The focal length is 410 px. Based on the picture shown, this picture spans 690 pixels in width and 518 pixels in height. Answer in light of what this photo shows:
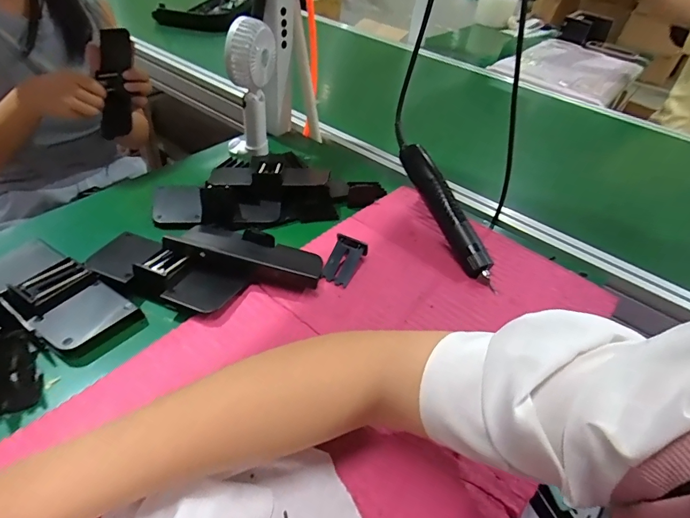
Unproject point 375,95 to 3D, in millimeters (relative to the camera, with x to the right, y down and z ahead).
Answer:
(107, -569, 1418)

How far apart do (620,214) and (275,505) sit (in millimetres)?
1256

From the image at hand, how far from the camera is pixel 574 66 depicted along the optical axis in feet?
3.89

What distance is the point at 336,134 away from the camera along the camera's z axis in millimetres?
748

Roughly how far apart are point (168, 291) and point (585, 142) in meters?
1.06

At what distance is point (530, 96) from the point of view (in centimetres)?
102.0

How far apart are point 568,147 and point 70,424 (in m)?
1.17

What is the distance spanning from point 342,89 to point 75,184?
1.03 meters

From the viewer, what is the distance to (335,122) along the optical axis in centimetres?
169.7

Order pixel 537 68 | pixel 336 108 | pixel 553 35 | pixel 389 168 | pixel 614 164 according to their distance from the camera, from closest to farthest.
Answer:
pixel 389 168, pixel 614 164, pixel 537 68, pixel 553 35, pixel 336 108

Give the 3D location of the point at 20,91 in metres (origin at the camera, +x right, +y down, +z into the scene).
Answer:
(-0.466, -0.240, 0.585)

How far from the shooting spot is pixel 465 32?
4.353 ft

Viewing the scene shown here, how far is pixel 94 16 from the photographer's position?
71.6cm

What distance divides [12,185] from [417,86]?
1.03 metres

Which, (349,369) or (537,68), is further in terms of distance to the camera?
(537,68)

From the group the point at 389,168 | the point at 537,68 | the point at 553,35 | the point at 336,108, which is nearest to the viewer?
the point at 389,168

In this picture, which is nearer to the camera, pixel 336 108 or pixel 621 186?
pixel 621 186

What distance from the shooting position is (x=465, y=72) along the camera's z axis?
1.10 metres

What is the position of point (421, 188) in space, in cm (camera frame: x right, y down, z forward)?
(10.0, -9.3, 53.5)

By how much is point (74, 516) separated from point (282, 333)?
0.21 m

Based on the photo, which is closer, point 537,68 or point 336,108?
point 537,68

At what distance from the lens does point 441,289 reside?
467 mm

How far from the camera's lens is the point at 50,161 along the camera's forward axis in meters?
0.77
